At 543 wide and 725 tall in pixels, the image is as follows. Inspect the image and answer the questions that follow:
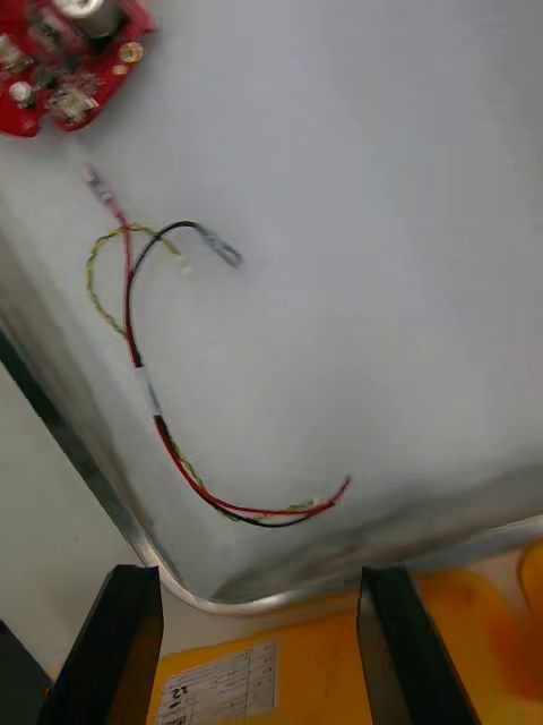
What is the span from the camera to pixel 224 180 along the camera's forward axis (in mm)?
172

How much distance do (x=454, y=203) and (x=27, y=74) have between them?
0.529 ft

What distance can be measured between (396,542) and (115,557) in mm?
158

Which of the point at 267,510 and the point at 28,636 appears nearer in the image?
the point at 267,510

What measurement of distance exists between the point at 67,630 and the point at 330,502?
203 millimetres

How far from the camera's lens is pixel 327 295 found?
0.179m

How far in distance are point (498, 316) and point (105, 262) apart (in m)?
0.161

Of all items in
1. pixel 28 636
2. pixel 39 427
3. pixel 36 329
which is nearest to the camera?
pixel 36 329

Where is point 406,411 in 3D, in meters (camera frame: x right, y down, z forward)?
(0.061, 0.021, 0.188)

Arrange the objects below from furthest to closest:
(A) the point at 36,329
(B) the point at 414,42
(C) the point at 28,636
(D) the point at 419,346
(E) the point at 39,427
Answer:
(C) the point at 28,636, (E) the point at 39,427, (A) the point at 36,329, (D) the point at 419,346, (B) the point at 414,42

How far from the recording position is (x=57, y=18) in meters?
0.155

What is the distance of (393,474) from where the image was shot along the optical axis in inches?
7.78

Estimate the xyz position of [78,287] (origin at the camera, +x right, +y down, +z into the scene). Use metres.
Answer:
(-0.081, -0.033, 0.196)

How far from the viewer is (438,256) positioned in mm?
168

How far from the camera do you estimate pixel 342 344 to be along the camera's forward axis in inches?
7.26

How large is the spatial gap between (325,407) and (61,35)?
0.171m

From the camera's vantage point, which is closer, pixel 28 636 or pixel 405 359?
pixel 405 359

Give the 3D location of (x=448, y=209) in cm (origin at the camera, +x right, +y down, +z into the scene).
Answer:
(6.8, -5.6, 16.3)

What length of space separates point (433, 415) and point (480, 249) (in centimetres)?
6.8

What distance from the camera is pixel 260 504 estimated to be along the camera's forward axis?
0.213 metres

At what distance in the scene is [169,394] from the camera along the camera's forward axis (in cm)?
20.5

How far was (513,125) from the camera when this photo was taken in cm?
15.1

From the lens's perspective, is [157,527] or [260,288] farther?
[157,527]
